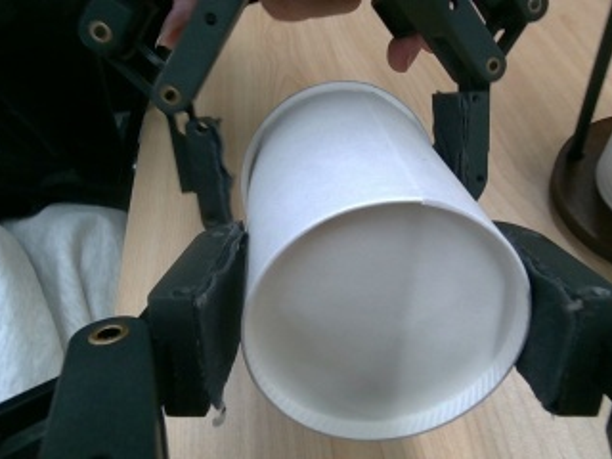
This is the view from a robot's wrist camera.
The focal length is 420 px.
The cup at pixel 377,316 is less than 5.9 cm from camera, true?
No.

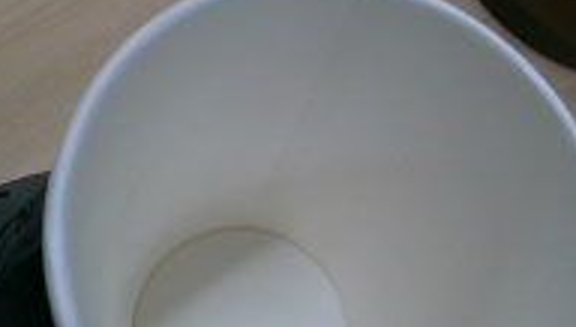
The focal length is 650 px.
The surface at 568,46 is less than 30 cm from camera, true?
Yes.

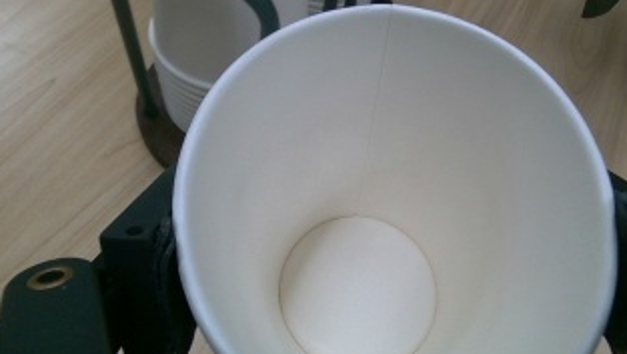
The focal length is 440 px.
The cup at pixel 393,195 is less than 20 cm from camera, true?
Yes.

